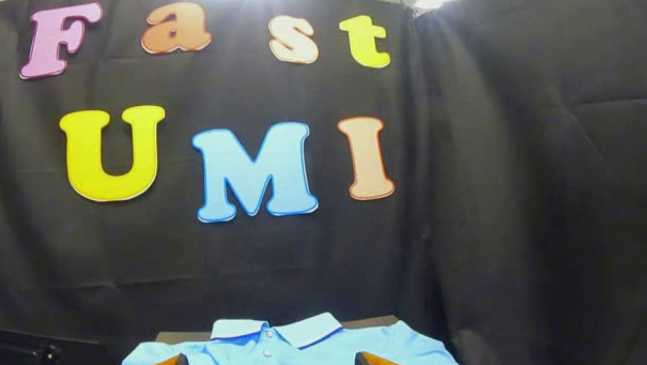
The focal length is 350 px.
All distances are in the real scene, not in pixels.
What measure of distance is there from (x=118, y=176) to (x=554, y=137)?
4.159 ft

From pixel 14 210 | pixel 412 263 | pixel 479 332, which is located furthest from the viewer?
pixel 412 263

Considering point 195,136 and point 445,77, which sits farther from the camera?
point 445,77

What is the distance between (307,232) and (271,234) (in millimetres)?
109

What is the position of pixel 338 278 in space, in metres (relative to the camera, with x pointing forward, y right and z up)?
(1.037, 0.051, -0.336)

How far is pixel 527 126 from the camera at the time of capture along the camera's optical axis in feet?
3.017

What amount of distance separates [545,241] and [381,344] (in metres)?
0.733

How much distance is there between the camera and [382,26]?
126.5 centimetres

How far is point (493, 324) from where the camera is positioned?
2.965ft

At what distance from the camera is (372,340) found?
15.16 inches

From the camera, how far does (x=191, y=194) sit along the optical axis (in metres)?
0.959

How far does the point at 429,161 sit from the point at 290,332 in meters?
0.932

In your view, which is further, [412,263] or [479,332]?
[412,263]

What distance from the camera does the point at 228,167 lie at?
995 mm

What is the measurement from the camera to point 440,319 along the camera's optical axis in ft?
3.472

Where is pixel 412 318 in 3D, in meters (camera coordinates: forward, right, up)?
(1.088, 0.317, -0.520)

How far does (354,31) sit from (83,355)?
1.361m

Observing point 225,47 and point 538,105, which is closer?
point 538,105

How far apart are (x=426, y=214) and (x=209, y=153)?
733 mm

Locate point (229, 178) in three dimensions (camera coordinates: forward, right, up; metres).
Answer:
(0.991, -0.271, 0.017)

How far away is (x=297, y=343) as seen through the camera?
37.9 cm

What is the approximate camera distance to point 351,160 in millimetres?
1107

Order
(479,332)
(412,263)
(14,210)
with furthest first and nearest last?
(412,263), (479,332), (14,210)
